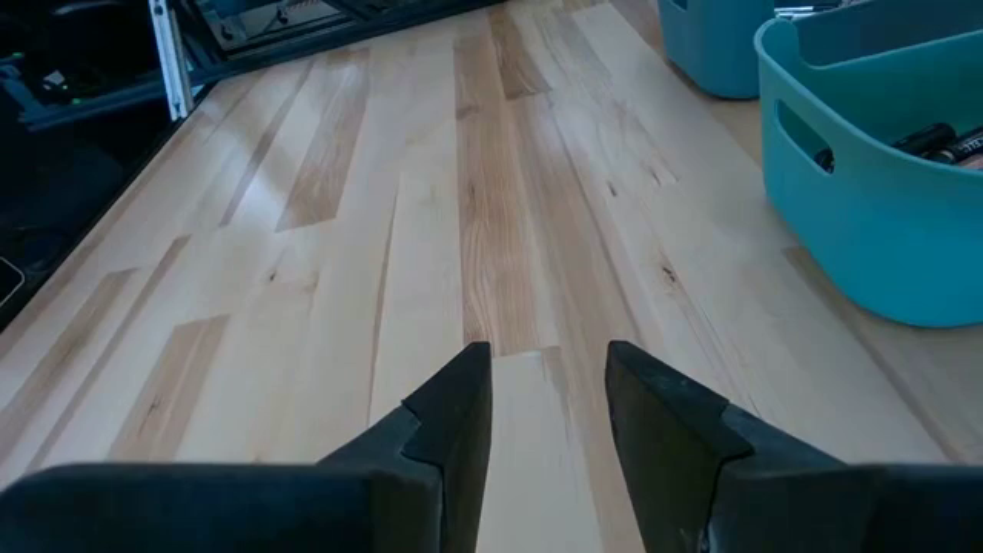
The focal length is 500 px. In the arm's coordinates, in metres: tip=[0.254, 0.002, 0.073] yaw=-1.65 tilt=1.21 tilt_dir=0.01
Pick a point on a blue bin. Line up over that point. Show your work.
Blue bin: pixel (882, 215)
Where the gripper would land: (586, 528)
Offset right in the image ≈ 0.110 m
Offset up in the image ≈ 0.066 m
Image right, in the arm's axes = (cos(yaw), sin(yaw)) = (cos(-1.65), sin(-1.65)) = (-0.079, -0.997)
Image up, in the arm's axes = (-sin(yaw), cos(yaw)) = (0.997, -0.079)
Move = offset right × image right + offset up × image up = 0.110 × (-0.079, -0.997) + 0.066 × (0.997, -0.079) = (0.057, -0.115) m
Target = tip + move = (0.254, 0.002) + (0.057, -0.115) = (0.311, -0.113) m
Distance to move = √(0.057² + (-0.115)²) = 0.128 m
Lined up before moving (within 0.02 m)? 0.128 ≥ 0.02, so no
